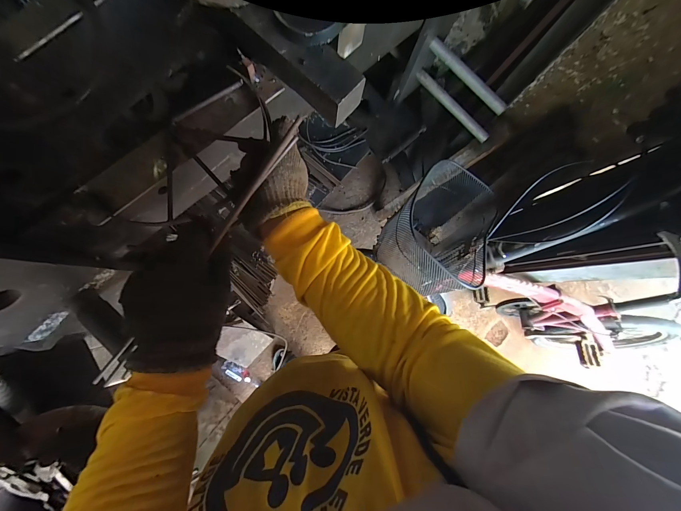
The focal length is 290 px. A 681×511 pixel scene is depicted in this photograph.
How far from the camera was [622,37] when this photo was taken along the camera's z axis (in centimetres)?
55.3

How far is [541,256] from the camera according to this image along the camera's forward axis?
716mm

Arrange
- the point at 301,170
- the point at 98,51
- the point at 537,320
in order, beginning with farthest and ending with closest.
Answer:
the point at 537,320 → the point at 98,51 → the point at 301,170

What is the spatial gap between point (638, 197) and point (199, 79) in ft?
2.783

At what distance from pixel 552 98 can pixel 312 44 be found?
70.6cm

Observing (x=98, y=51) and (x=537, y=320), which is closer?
(x=98, y=51)

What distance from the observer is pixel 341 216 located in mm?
1344

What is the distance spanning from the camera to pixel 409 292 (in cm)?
30.7

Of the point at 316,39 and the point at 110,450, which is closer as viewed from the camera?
the point at 110,450

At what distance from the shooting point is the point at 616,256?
54.6 centimetres

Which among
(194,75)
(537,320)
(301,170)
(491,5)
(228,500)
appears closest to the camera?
(228,500)

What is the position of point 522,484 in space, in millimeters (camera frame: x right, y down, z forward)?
(85, 107, 134)

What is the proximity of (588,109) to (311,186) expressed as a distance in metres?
0.728

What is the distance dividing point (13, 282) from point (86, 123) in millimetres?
358

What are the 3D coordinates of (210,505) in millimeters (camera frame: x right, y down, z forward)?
(-102, 196, 226)

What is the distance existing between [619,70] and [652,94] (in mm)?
81

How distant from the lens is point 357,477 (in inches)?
7.40

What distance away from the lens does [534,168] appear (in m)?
0.767

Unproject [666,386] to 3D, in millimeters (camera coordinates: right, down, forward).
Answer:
(1764, 707, 1553)

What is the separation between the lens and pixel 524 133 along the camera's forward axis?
0.820 m

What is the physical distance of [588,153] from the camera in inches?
28.68

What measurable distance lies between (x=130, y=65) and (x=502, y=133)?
0.919 m

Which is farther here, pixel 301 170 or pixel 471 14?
pixel 471 14
